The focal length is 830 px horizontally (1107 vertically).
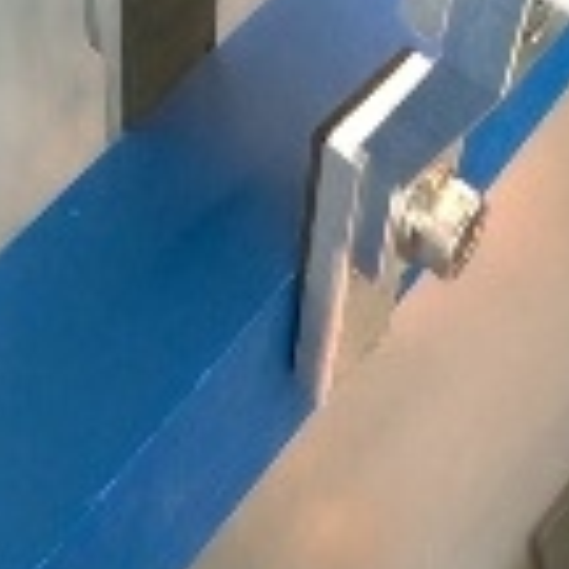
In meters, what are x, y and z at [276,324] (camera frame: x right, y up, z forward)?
(-0.002, -0.006, 0.150)

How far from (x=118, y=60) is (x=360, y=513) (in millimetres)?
263

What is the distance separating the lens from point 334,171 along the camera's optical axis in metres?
0.129

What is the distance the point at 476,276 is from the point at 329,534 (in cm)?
14.8

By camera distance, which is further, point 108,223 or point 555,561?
point 555,561

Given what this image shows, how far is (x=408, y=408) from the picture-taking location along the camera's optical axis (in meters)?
0.418

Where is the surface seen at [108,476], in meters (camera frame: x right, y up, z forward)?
(-0.027, -0.022, 0.125)

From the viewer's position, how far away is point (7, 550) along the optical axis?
0.385 ft

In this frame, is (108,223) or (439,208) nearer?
(439,208)

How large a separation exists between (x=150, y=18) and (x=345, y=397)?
0.280m

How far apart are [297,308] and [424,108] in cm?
3.7

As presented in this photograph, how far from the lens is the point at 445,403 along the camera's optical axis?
421 millimetres

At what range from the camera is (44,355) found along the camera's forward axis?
136mm

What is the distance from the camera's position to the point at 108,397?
132 mm

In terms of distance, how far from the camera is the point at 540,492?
39.7 centimetres

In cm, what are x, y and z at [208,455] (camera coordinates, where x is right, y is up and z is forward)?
(-1.4, -2.3, 14.8)

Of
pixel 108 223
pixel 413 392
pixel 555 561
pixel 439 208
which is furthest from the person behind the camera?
pixel 413 392

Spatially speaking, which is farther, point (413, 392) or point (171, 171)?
point (413, 392)

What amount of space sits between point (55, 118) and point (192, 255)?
0.819 ft

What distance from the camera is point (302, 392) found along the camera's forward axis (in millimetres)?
174

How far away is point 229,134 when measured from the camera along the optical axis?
0.164 meters

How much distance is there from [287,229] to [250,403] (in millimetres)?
25

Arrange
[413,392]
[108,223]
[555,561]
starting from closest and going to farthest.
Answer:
[108,223]
[555,561]
[413,392]
